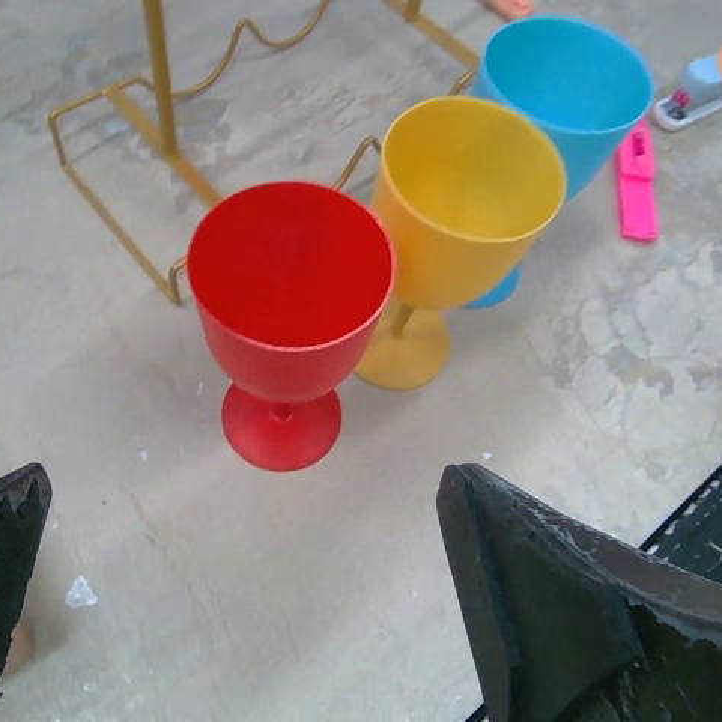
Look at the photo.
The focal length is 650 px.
If the picture were rotated 90 degrees to the right, would the red goblet seen at (292, 259) sit below or above the yellow goblet seen at (470, 187)?
Above.
To widen the gap between the red goblet seen at (292, 259) and the yellow goblet seen at (470, 187) by nudging only the yellow goblet seen at (470, 187), which side of the yellow goblet seen at (470, 187) do you touch, left or right, in the camera's view?
Left.
